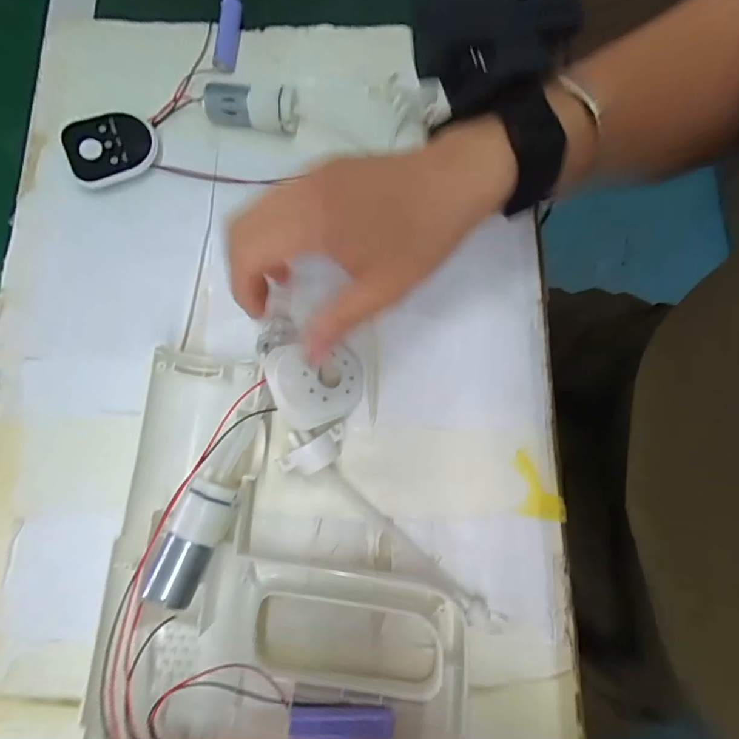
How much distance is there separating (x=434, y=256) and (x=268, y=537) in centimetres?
17.7

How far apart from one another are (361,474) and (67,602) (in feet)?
0.568

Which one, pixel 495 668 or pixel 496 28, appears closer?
pixel 495 668

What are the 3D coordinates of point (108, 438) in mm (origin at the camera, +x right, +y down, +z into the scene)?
(-152, 41, 273)

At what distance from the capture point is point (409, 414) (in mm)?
282

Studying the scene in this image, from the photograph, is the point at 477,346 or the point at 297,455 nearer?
the point at 297,455

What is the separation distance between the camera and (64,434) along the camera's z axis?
273mm

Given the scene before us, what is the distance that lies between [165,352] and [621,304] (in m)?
0.409

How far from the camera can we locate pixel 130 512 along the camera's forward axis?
245 mm

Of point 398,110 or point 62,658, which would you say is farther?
point 398,110

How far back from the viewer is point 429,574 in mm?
261

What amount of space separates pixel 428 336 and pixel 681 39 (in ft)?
0.655

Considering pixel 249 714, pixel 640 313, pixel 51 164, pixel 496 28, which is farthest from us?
pixel 496 28

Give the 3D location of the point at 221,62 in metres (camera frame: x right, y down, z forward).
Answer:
(-0.102, -0.213, 0.324)

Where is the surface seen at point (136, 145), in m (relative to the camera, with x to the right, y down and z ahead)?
(-0.151, -0.146, 0.305)

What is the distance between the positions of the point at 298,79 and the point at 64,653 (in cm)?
38.4

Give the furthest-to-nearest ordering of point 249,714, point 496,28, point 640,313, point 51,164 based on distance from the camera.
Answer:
point 496,28 > point 640,313 > point 51,164 > point 249,714

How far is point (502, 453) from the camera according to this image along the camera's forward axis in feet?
0.910

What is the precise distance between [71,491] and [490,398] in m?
0.249

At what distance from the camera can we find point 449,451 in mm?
279

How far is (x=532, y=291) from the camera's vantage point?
0.982ft

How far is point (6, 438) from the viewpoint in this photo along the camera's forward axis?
0.898ft

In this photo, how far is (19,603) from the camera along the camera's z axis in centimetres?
25.4
